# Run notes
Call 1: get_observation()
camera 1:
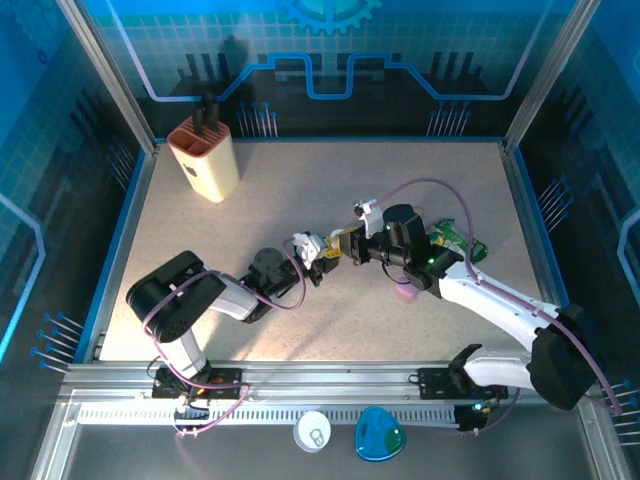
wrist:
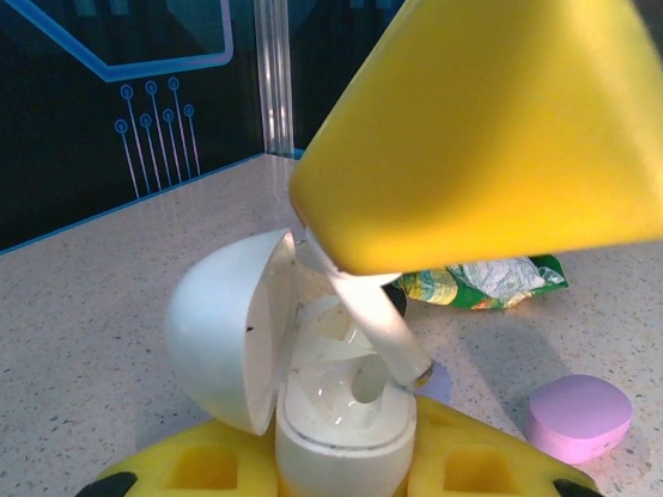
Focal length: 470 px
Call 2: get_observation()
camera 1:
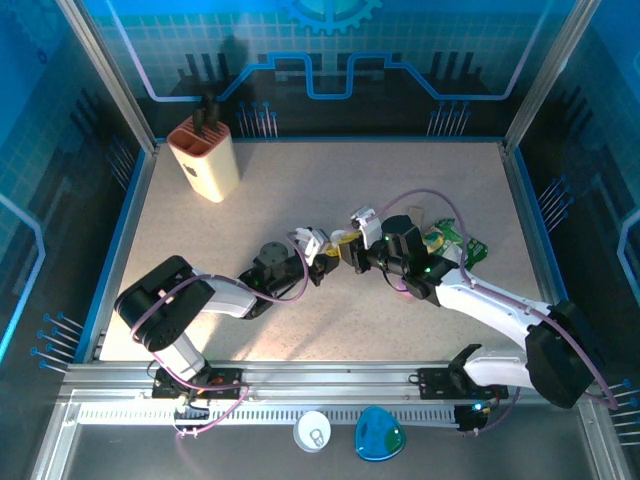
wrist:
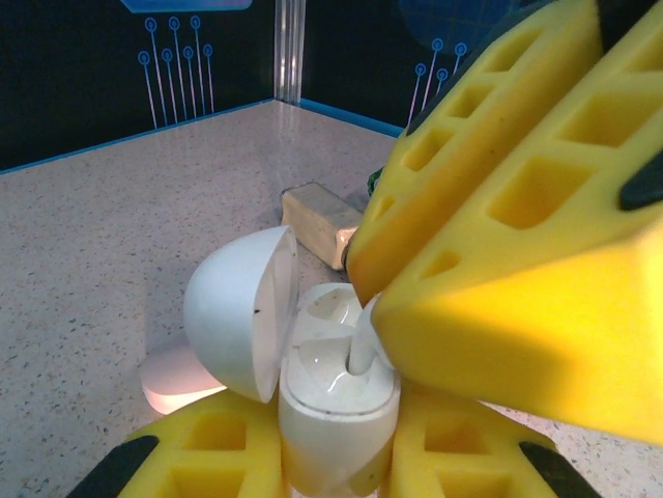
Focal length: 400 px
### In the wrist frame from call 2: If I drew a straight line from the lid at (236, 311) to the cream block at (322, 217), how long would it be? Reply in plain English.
From the lid at (236, 311) to the cream block at (322, 217) it is 27.4 cm.

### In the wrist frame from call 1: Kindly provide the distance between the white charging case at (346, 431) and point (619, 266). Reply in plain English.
As the crow flies, the white charging case at (346, 431) to point (619, 266) is 46.0 cm.

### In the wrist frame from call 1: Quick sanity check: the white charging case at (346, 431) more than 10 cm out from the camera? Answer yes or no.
No

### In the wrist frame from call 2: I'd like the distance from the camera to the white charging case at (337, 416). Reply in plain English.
The camera is separated from the white charging case at (337, 416) by 5.8 cm.

